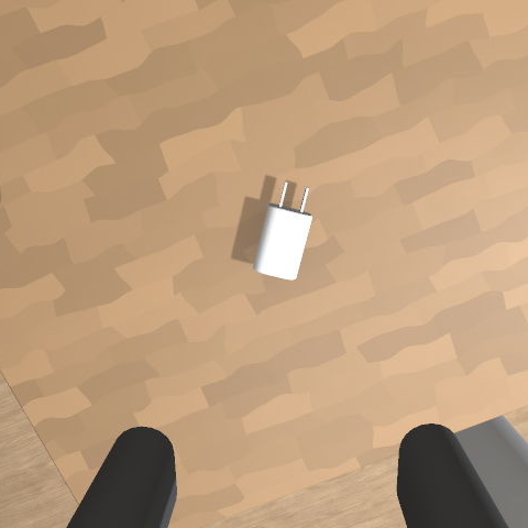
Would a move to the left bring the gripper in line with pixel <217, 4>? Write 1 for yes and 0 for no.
1
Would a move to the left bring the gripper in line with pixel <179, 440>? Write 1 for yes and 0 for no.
1
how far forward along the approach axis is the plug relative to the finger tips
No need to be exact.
181 millimeters
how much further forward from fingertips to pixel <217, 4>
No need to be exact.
207 millimeters
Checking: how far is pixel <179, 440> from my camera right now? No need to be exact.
320 millimeters
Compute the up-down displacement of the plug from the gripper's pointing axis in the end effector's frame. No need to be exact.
12 millimeters up
